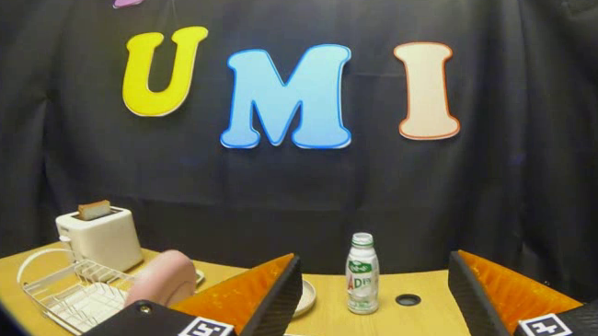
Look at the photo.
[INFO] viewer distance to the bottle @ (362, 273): 481 millimetres.
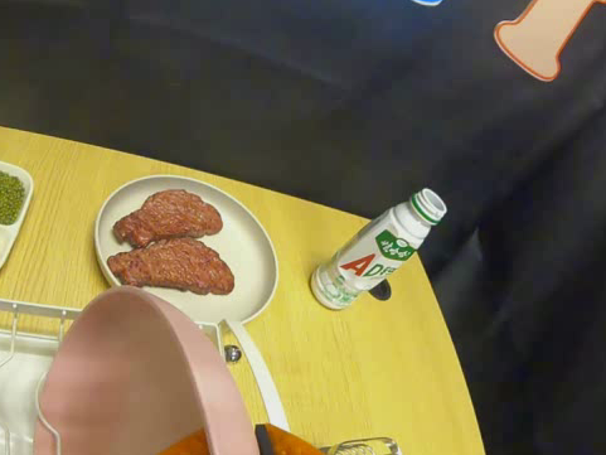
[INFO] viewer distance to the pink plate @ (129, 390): 190 millimetres.
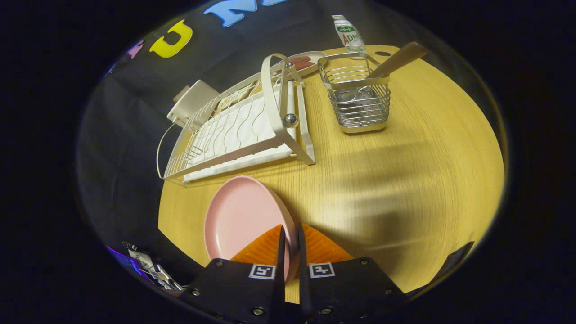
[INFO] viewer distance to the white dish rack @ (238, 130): 322 millimetres.
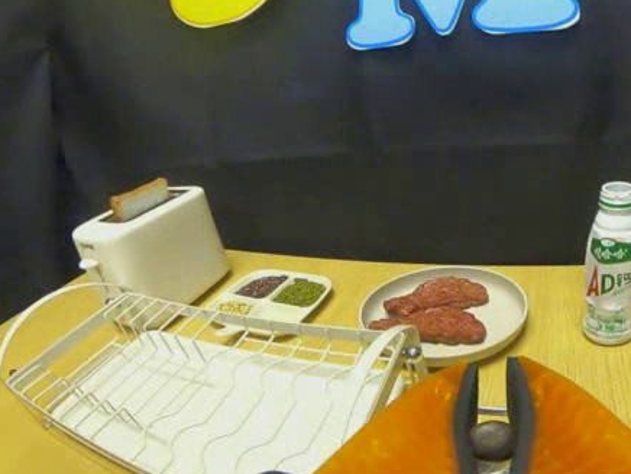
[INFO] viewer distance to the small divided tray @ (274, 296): 663 millimetres.
